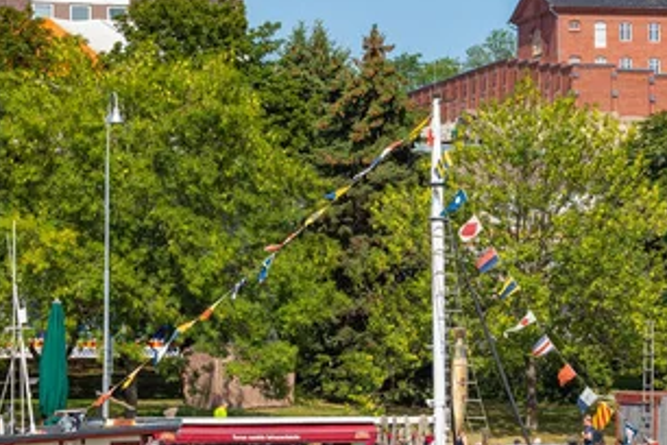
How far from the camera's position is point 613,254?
63.9m

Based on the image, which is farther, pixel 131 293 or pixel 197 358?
pixel 197 358

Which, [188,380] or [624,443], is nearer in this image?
[624,443]

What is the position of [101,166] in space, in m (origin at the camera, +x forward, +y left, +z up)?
(63.26, 6.93, 1.66)

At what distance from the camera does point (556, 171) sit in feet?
213

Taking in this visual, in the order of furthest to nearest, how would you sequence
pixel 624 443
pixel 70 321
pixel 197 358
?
1. pixel 197 358
2. pixel 70 321
3. pixel 624 443

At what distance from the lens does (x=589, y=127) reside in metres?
66.9

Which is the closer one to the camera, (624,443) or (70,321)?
(624,443)

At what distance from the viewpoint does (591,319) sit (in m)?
64.2

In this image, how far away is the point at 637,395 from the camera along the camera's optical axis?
164 ft

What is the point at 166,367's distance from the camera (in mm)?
67199

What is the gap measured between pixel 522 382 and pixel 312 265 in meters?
8.87

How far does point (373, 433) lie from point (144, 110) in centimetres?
2467

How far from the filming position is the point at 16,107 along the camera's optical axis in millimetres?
64305

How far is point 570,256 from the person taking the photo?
6352cm

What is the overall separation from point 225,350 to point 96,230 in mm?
5524

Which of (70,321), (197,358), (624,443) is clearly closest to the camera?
(624,443)

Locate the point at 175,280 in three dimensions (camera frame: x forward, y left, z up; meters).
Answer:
(62.69, 4.69, -1.72)

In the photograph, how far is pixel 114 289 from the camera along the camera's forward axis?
6161cm

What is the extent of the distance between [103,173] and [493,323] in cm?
1243

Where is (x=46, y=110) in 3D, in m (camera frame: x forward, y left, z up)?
(64.38, 8.69, 3.40)

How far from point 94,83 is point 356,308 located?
1177cm

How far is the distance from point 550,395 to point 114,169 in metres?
20.6
